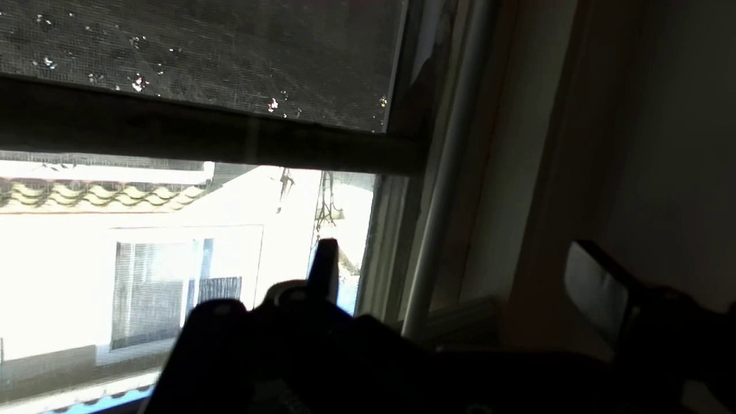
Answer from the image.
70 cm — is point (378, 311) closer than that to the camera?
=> yes
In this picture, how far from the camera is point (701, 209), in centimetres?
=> approx. 31 cm
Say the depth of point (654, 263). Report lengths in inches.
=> approx. 13 in
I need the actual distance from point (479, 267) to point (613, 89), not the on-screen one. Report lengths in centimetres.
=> approx. 18 cm
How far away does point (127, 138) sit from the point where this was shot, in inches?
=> approx. 7 in
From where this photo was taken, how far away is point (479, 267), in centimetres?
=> approx. 34 cm
